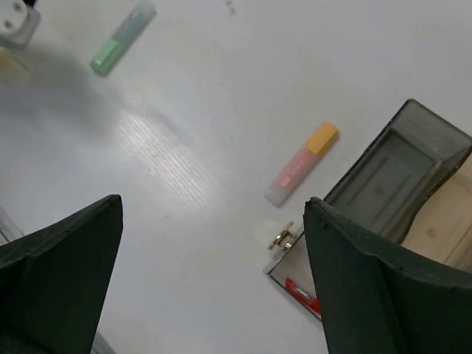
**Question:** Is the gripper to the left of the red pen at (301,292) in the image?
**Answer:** yes

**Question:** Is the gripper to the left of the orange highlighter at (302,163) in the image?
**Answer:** yes

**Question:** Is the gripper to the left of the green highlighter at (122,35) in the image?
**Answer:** no

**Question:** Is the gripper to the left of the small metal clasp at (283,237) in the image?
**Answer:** yes

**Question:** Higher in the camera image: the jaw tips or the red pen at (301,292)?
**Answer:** In the camera image, the jaw tips appear higher than the red pen at (301,292).

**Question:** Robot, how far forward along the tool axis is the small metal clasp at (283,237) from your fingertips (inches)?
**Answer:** 3.9 inches or so.

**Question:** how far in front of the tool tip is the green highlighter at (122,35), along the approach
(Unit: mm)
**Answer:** Something like 349 millimetres.

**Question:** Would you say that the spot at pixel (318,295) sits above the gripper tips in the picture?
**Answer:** No.

